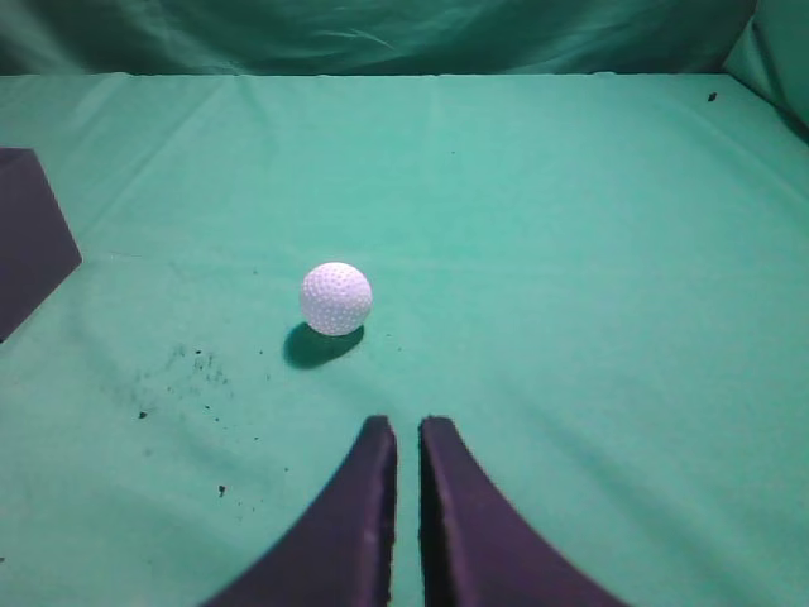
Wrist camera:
1. Would the ball remain out ahead of the end effector after it moves 100 millimeters forward? Return a boolean.
True
2. Where is the cube left-right relative to the gripper fingers, and how far?
Left by 212 millimeters
3. Forward gap along the approach axis between gripper tips and the green cloth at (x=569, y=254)?
261 millimeters
4. Is the gripper lined up with the ball to within 30 millimeters? Return a boolean.
False
5. Along the approach vector, what's the offset from the TCP to the cube?
248 millimeters
6. Left/right offset of the green cloth with respect to the end effector?
Right by 111 millimeters
